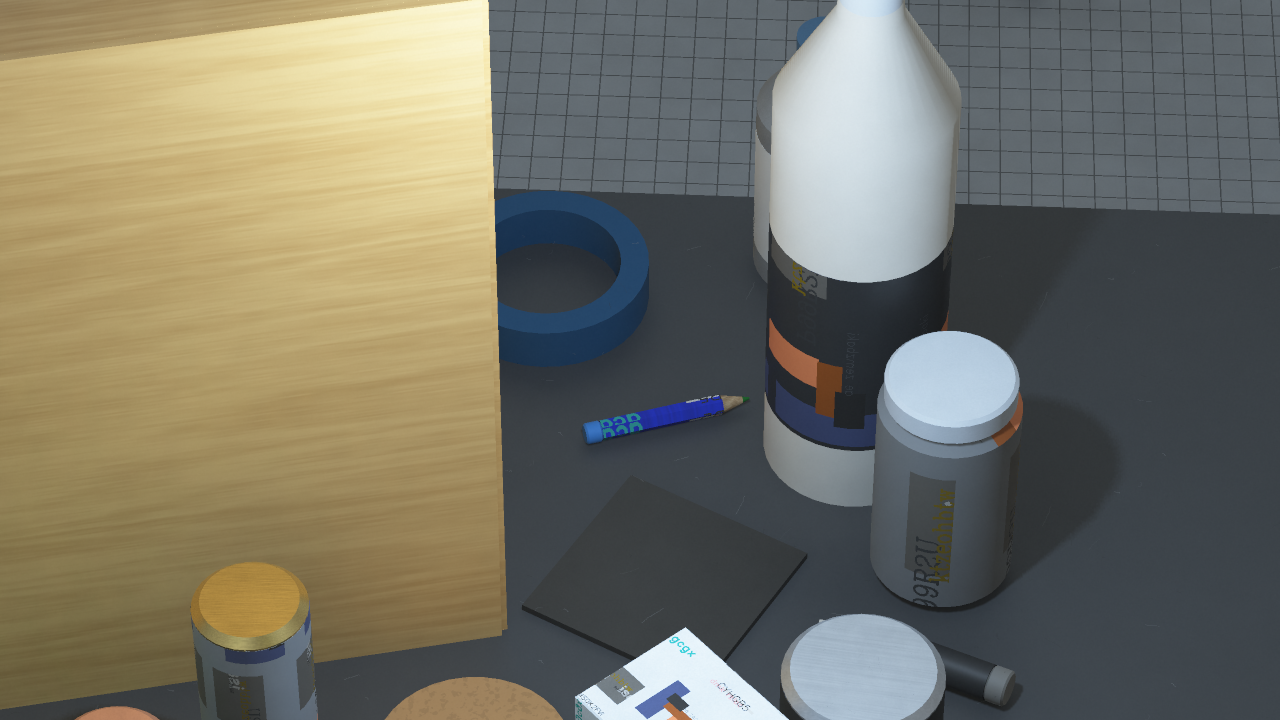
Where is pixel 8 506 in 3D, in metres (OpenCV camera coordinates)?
(-0.287, 0.066, 2.166)

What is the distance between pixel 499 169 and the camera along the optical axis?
387.0cm

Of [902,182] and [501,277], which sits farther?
[501,277]

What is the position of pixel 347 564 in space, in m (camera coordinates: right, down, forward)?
(-0.137, 0.096, 2.237)

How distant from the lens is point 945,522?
2256 mm

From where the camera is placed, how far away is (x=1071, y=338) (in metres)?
2.435

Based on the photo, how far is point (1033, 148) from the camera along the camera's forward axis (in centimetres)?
388.7

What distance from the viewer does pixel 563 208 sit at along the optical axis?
2468 mm

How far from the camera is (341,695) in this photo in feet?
7.440

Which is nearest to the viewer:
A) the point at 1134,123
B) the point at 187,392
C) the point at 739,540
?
the point at 187,392

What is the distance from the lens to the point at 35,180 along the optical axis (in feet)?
6.656

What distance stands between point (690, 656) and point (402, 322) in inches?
8.11

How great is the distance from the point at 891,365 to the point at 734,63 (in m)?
1.739

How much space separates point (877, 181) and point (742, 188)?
1.659 m

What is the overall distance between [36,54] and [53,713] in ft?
1.333

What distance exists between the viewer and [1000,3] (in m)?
4.013

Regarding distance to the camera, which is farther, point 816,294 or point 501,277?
point 501,277
